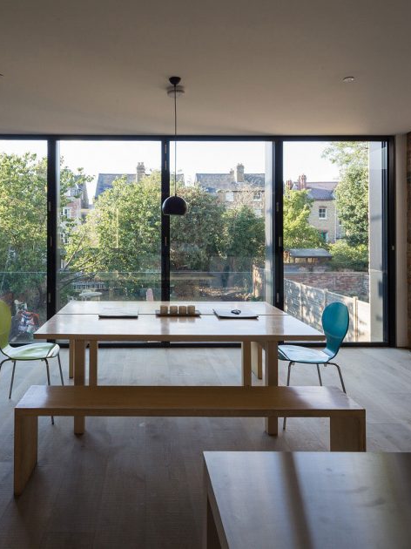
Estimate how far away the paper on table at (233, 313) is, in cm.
370.0
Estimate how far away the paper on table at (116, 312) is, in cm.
374.4
